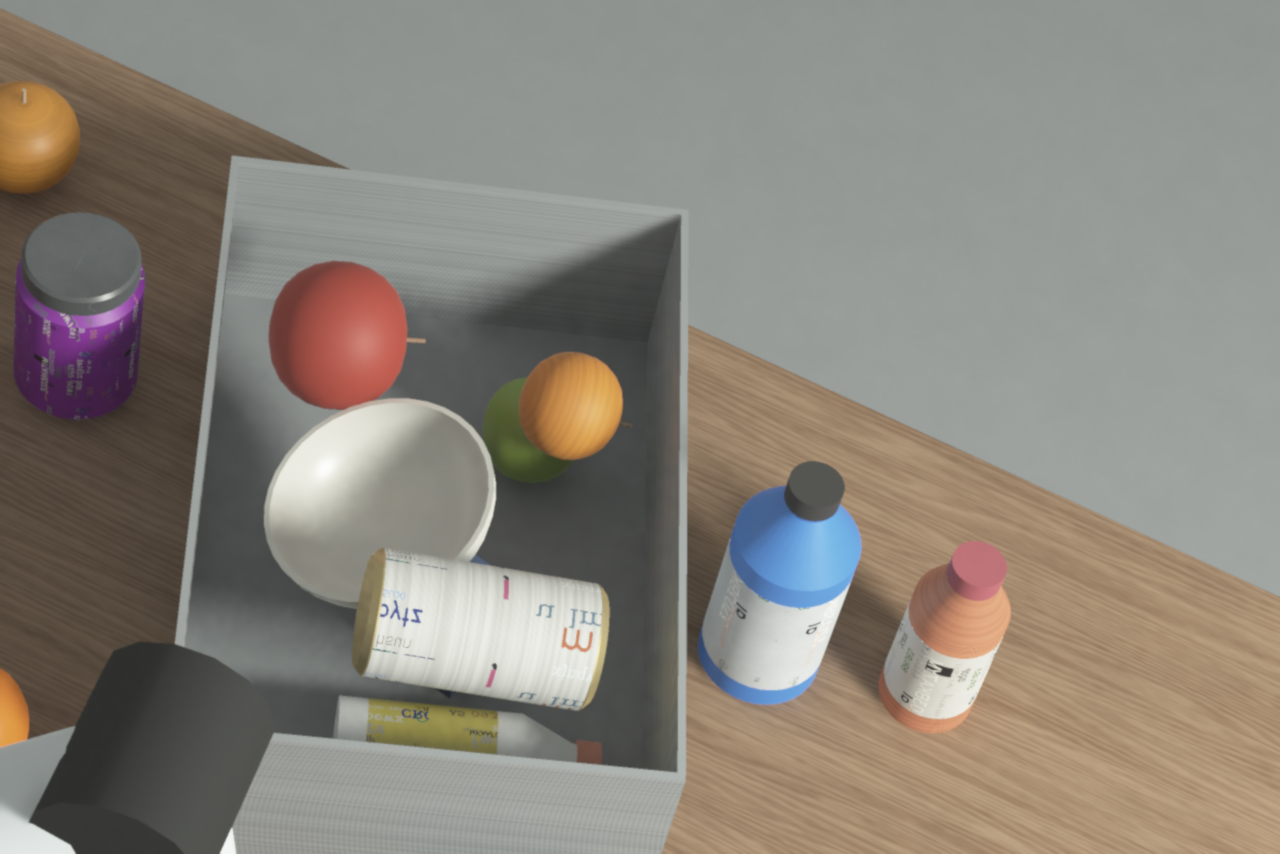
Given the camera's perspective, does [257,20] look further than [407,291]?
Yes

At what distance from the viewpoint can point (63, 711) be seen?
5.875ft

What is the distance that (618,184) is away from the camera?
3.243 m

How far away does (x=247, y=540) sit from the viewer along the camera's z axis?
1873mm

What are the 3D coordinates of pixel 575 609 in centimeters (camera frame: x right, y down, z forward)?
(-3.3, 9.3, 170.6)

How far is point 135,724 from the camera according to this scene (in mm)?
1268

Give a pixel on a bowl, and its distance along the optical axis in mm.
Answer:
(378, 494), 1831 mm

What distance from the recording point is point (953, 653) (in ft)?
5.941

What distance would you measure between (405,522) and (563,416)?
10.3 cm

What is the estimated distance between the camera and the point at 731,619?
1.823 meters

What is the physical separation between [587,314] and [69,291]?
0.323m

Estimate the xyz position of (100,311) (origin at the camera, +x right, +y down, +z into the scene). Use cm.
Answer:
(-29.4, -6.3, 183.3)

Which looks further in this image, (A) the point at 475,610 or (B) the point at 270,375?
(B) the point at 270,375

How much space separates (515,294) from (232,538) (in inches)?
9.09

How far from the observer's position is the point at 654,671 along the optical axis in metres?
1.815

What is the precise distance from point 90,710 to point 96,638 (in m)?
0.542

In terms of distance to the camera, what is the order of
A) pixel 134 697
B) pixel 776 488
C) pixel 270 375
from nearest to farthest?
pixel 134 697 → pixel 776 488 → pixel 270 375

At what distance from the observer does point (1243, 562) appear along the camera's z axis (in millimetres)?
3088
